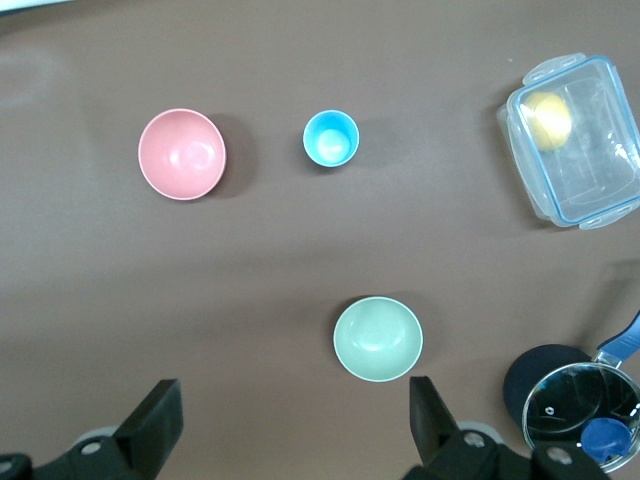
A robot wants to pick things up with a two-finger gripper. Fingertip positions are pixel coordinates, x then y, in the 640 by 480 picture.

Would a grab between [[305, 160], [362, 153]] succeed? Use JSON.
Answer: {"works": true}

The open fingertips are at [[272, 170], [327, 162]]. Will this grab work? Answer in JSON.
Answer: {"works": false, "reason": "finger_hits_object"}

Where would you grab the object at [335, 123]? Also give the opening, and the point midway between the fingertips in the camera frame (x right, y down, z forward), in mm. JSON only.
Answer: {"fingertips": [[303, 148], [361, 146]], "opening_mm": 89, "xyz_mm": [15, -144, 592]}

